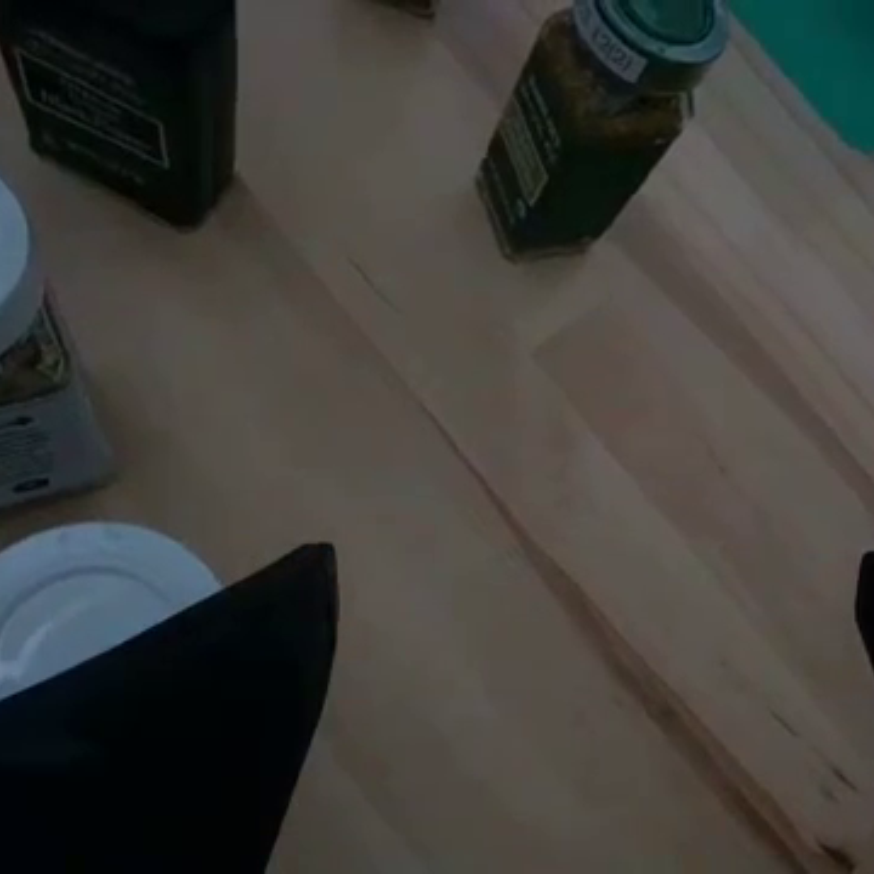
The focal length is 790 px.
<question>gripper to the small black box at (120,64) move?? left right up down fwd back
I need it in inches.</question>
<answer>Estimate: 4.7in to the left, 3.0in up and 5.1in forward.</answer>
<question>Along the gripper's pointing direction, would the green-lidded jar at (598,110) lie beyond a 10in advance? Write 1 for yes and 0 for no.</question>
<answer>0</answer>
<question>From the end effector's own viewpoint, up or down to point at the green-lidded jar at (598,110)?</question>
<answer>Up.</answer>
